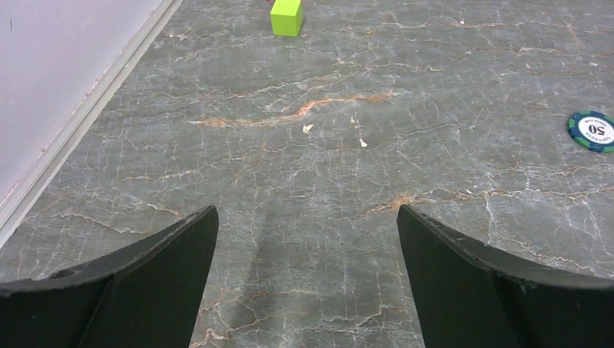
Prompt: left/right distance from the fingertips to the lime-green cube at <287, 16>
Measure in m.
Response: left: 0.021

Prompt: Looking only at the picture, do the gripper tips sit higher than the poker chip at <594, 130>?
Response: Nope.

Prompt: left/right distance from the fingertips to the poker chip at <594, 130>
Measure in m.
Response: right: 0.226

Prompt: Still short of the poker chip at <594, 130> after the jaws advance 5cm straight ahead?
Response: Yep.

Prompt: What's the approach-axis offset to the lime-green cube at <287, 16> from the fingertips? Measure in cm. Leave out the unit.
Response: 22.5

